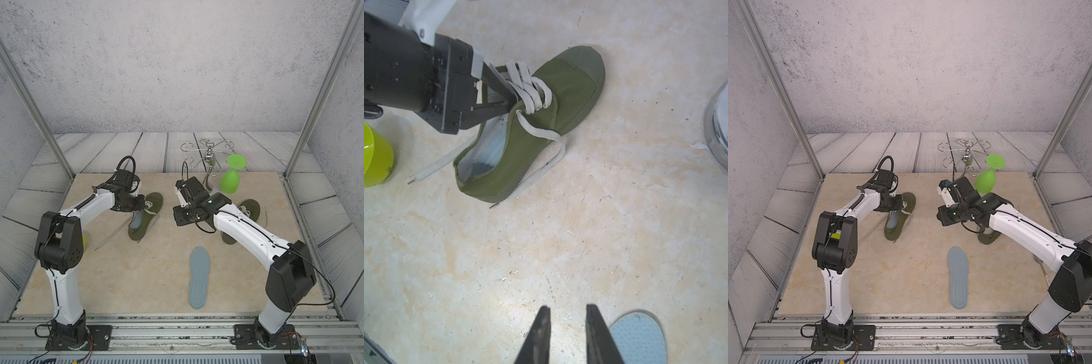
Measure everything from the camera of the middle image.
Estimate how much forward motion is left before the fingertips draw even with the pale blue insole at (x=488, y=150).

around 206mm

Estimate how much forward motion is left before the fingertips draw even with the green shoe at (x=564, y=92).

around 236mm

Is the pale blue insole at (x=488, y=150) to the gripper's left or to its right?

left

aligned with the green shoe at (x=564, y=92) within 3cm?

no

